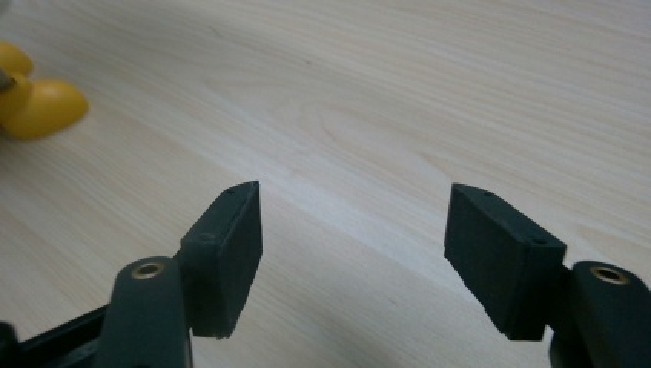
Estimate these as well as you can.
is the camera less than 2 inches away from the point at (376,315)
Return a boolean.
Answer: False
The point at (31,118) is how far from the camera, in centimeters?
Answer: 19.6 centimeters
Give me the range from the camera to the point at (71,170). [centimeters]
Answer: 18.8 centimeters
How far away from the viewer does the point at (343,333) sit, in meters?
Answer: 0.139 meters
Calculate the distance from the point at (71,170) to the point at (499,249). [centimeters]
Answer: 21.7 centimeters
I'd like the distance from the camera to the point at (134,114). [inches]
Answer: 8.5 inches
